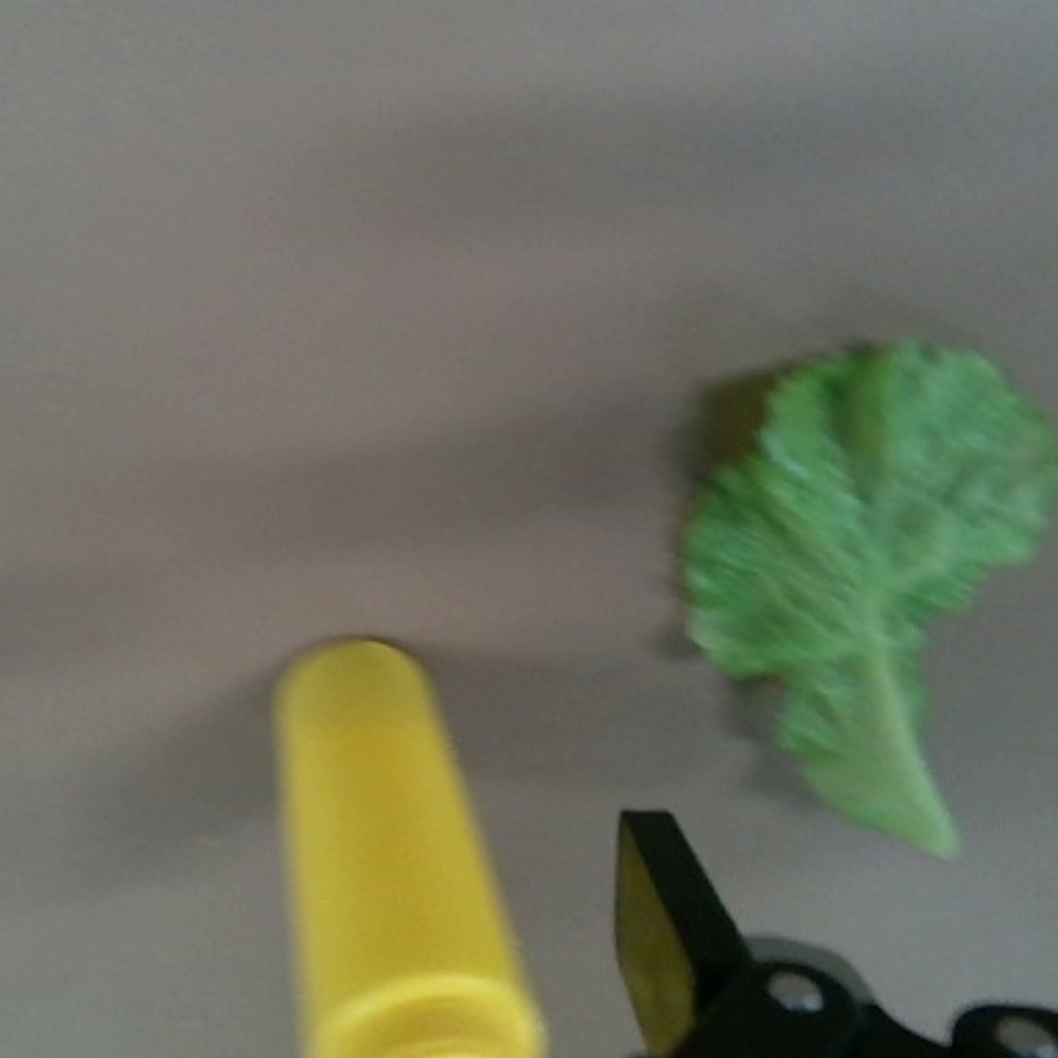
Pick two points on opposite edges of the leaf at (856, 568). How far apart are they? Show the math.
True span: about 14.1 cm
Edges: (801, 762), (920, 346)
Apparent span = sqrt((920 - 801)^2 + (762 - 346)^2) = 433 px
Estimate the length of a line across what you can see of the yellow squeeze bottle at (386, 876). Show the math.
True span: about 4.8 cm
Edges: (289, 885), (488, 867)
Apparent span = sqrt((488 - 289)^2 + (885 - 867)^2) = 200 px
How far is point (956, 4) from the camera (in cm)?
28.9
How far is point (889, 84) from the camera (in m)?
0.295
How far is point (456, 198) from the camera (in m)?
0.291
